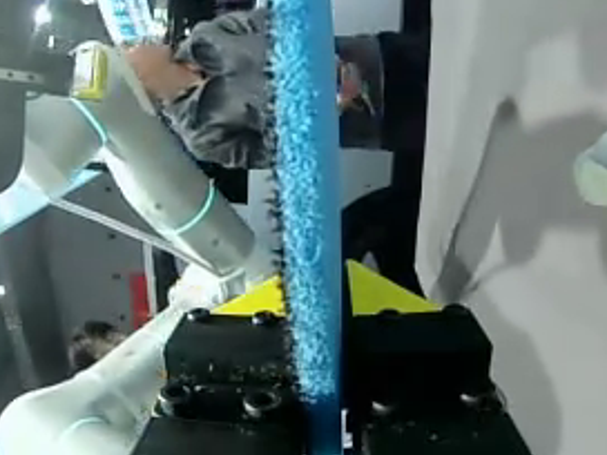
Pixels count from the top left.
Let me check the distance from the spot at (572, 335) to the spot at (583, 85). In millimetres, please. Just the number. 223
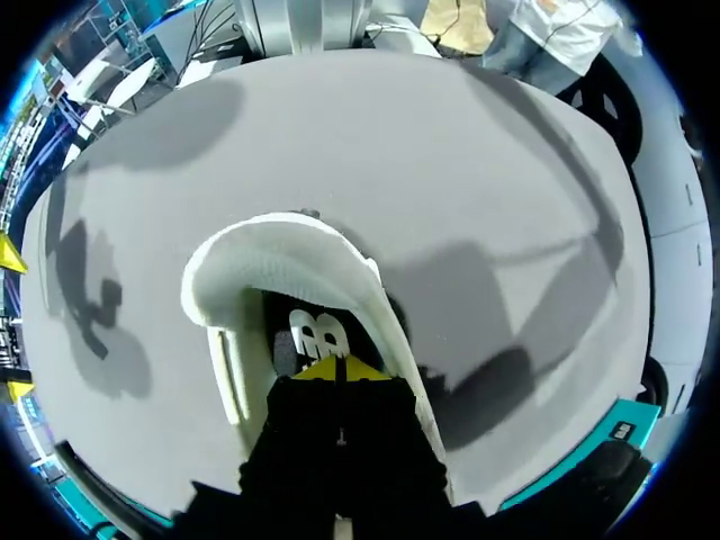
Let me check the distance from the spot at (509, 135) to the spot at (437, 174). In millimetres, please. Just the number. 132
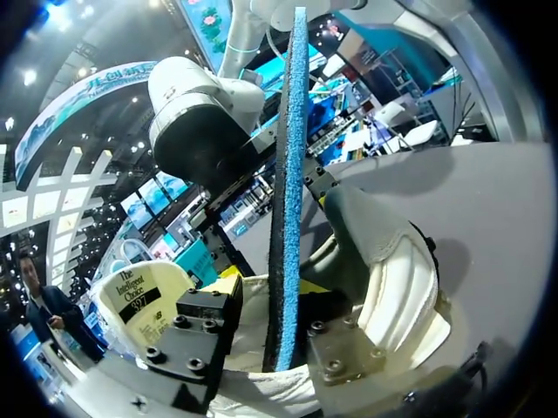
Let me check the distance from the spot at (122, 256) to the spot at (125, 130). In millimetres, please. Just the number. 3742
